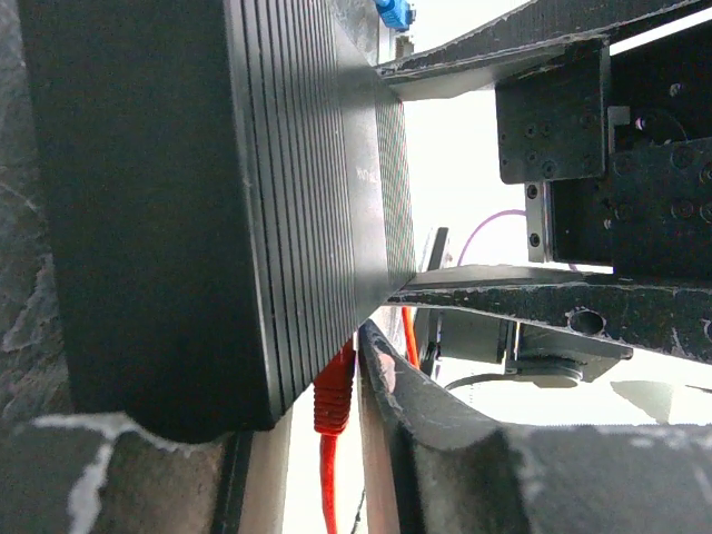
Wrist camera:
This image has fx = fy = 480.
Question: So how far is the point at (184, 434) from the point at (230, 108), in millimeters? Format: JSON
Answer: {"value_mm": 45}

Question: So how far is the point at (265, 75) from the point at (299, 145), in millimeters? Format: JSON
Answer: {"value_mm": 13}

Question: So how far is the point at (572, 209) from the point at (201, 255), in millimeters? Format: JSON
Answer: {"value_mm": 170}

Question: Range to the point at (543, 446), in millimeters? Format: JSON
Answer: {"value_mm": 34}

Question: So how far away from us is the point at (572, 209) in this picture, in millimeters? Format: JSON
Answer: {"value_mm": 196}

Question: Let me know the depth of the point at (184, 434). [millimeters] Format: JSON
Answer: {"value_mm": 65}

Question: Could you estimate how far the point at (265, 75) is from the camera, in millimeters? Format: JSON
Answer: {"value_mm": 71}

